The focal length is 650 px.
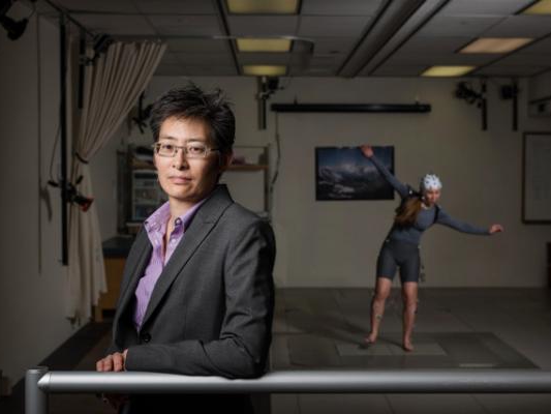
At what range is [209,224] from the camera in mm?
1351

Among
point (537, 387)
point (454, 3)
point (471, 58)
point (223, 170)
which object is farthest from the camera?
point (471, 58)

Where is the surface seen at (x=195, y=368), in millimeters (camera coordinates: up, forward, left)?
(-276, 1116, 136)

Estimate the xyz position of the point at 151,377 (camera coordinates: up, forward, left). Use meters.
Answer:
(-0.28, 1.10, 0.21)

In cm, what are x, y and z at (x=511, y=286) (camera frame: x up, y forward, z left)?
(-108, 889, -322)

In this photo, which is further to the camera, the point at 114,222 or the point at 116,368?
the point at 114,222

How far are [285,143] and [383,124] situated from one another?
4.39 ft

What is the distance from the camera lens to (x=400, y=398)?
438cm

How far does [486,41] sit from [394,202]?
299cm

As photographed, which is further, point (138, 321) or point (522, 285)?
point (522, 285)

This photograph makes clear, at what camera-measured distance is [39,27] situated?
505cm

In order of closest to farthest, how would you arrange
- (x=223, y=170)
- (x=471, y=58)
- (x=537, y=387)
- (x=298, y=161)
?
(x=537, y=387), (x=223, y=170), (x=471, y=58), (x=298, y=161)

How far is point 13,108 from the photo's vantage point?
4.45 m

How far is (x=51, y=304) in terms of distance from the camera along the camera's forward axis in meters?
5.31

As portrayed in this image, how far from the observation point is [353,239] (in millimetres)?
8835

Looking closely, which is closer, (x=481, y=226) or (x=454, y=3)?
(x=454, y=3)

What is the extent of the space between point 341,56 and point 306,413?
14.2 ft

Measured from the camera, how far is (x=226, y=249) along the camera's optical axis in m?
1.30

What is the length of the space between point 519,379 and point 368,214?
7.75 meters

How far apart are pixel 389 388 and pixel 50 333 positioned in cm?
469

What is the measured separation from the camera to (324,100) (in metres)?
8.78

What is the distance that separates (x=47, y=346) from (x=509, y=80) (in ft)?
22.1

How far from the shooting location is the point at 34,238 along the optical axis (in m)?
4.86
